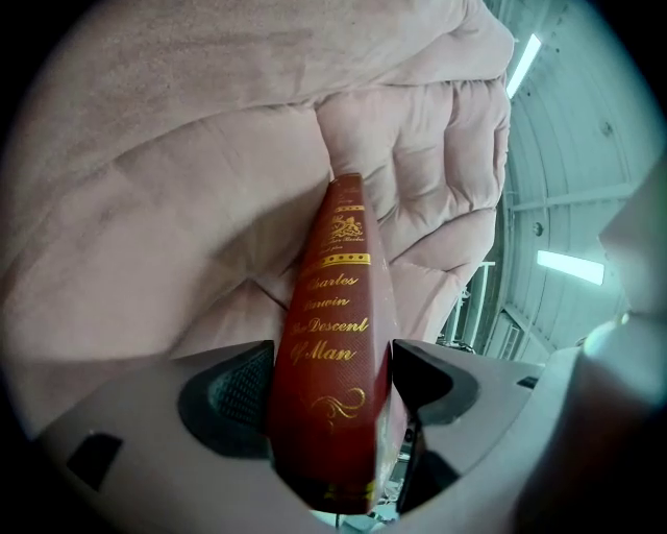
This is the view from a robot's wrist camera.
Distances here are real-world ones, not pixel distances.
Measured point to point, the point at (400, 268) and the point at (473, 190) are 28.4 cm apart.
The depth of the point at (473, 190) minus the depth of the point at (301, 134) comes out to 18.5 cm.
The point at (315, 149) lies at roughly 14.9 cm from the camera.
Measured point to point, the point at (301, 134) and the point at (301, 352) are 17.8 cm apart.
